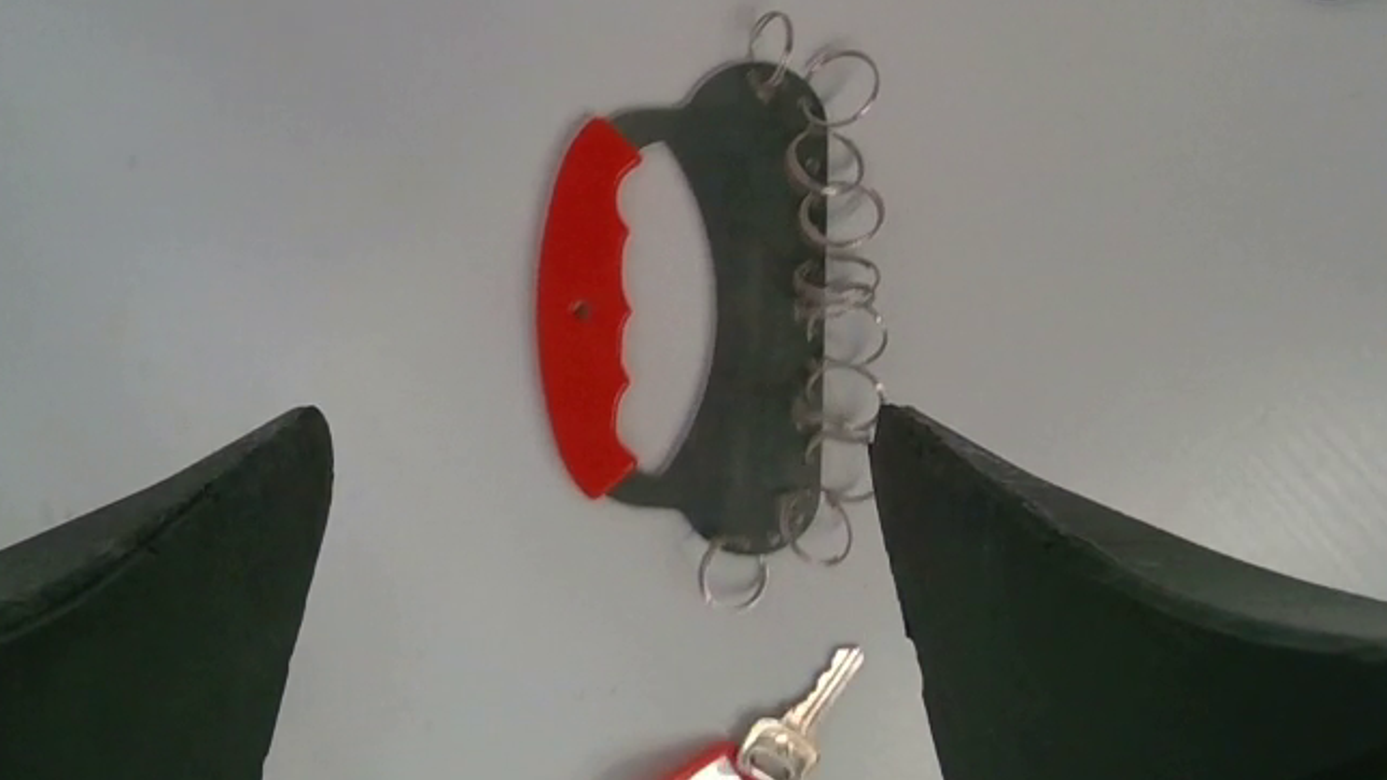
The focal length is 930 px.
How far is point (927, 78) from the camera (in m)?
0.279
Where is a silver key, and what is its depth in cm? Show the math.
Location: (778, 753)
Edge pixels: (755, 776), (852, 678)
Size in the image = √((852 - 755)² + (776 - 678)²) = 138 px
True size ≈ 4.4 cm
Distance from the camera = focal length × true size / size in the image = 930 × 4.4 / 138 = 29.7 cm
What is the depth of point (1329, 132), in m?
0.269
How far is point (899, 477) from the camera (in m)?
0.136
